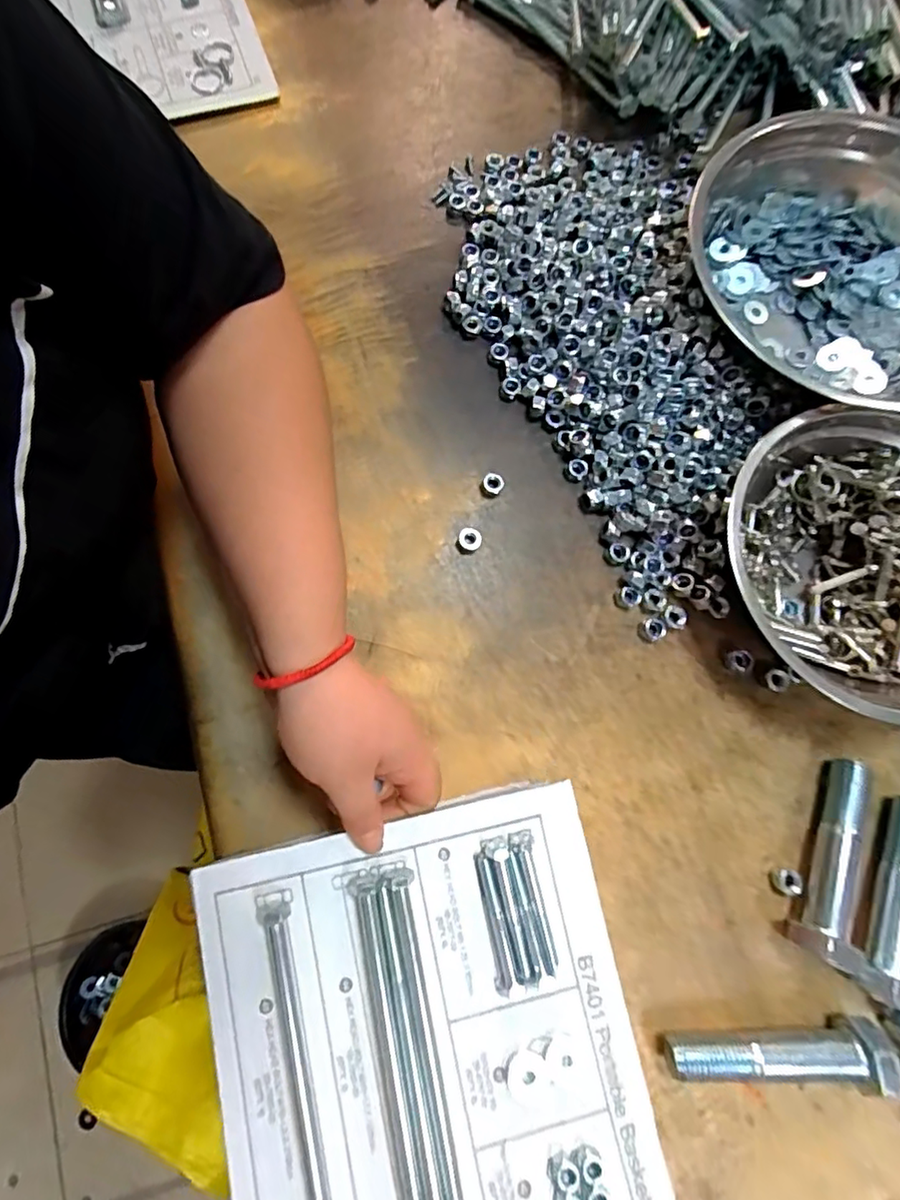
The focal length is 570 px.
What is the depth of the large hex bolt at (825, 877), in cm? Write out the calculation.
Opposite edges: (842, 758), (824, 961)
True size ≈ 13.2 cm
Apparent size = √((842 - 824)² + (961 - 758)²) = 204 px
Distance = focal length · true size / apparent size = 570 · 13.2 / 204 = 36.9 cm
